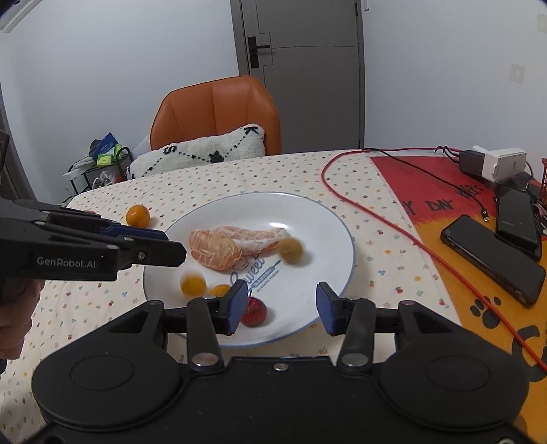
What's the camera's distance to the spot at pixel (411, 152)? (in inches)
About 20.0 inches.
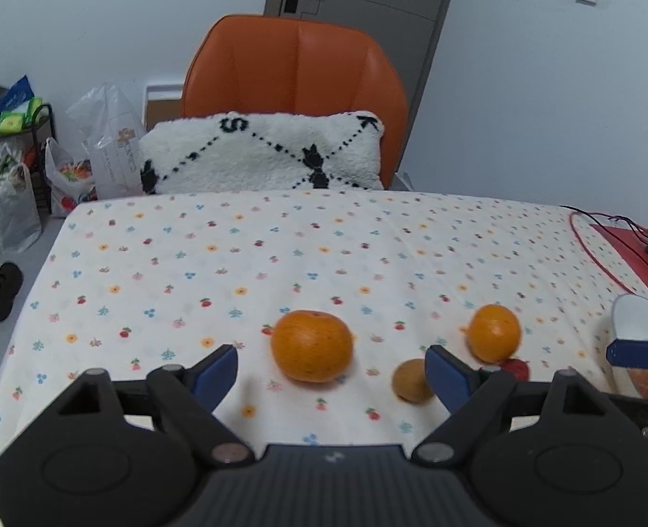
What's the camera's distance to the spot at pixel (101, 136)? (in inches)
About 46.1 inches.
